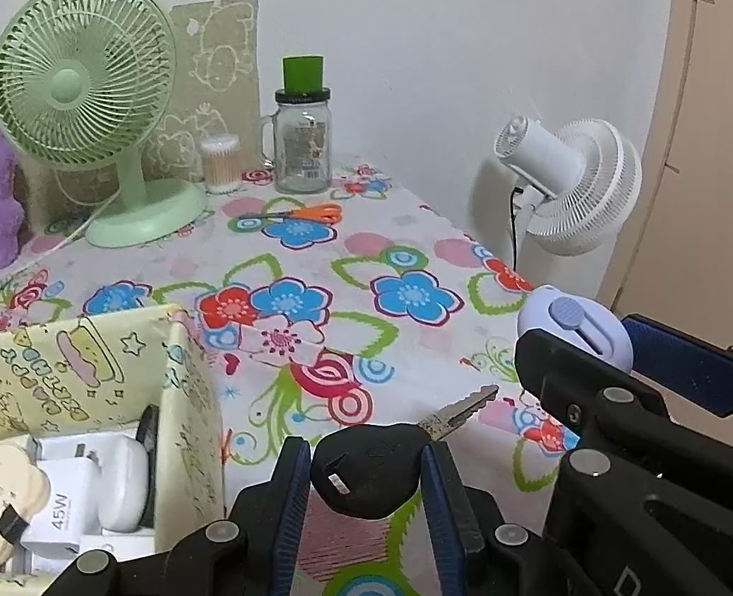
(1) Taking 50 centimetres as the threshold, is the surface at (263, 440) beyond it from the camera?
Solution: no
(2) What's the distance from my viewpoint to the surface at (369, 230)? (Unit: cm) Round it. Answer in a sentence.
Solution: The depth at the surface at (369, 230) is 49 centimetres.
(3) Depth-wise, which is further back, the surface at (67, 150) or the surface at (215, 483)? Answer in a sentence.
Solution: Out of the surface at (67, 150) and the surface at (215, 483), the one further from the camera is the surface at (67, 150).
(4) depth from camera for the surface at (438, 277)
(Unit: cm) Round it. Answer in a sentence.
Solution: The surface at (438, 277) appears at a camera distance of 42 centimetres.
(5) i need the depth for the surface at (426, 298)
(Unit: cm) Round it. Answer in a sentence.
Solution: The camera sees the surface at (426, 298) at a depth of 39 centimetres.
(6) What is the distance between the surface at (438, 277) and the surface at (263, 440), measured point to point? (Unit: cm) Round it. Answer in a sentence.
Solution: distance from the surface at (438, 277) to the surface at (263, 440) is roughly 24 centimetres
